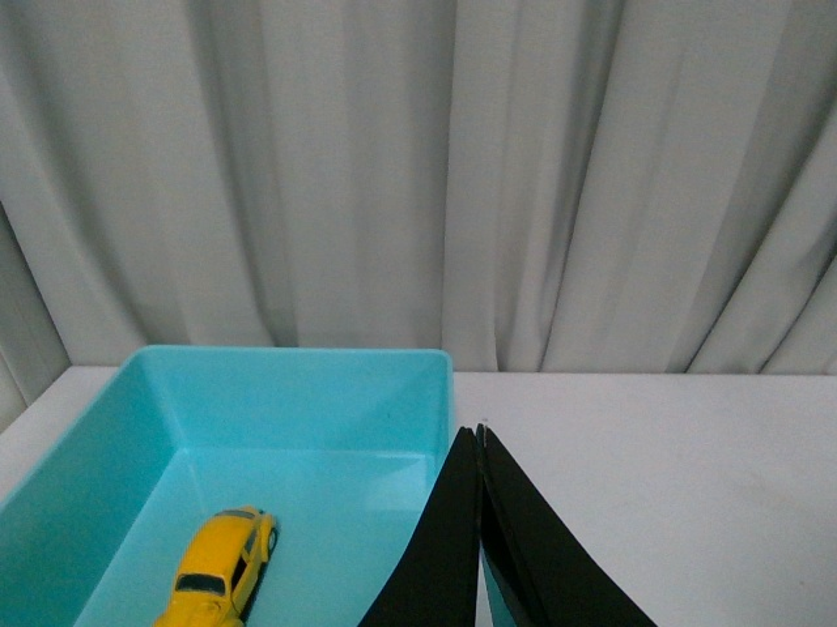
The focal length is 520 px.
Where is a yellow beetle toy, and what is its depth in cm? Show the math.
Pixel: (220, 564)
Endpoints: (181, 557), (255, 588)
Size in the image = √((255 − 181)² + (588 − 557)²) = 80 px
Physical size ≈ 4.9 cm
Distance from the camera = focal length × physical size ÷ size in the image = 520 × 4.9 ÷ 80 = 31.9 cm
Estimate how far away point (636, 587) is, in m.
0.34
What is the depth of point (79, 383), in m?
0.52
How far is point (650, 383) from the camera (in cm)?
53.0
